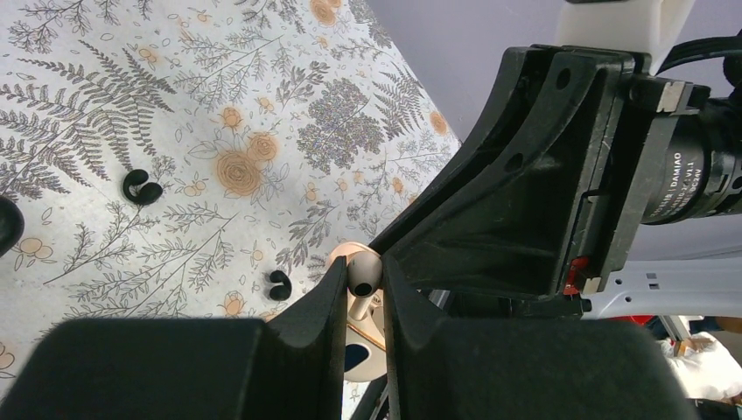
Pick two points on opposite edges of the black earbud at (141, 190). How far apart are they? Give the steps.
True span: about 2.7 cm
Edge pixels: (126, 176), (153, 201)
Span in pixels = sqrt((153 - 126)^2 + (201 - 176)^2) = 37 px
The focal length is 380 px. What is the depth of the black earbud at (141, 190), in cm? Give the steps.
Depth = focal length * true span / span in pixels = 380 * 2.7 / 37 = 27.7 cm
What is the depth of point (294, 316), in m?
0.09
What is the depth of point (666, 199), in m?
0.15
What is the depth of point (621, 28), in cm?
13.8
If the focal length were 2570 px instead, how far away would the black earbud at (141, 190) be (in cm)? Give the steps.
Depth = focal length * true span / span in pixels = 2570 * 2.7 / 37 = 187.5 cm
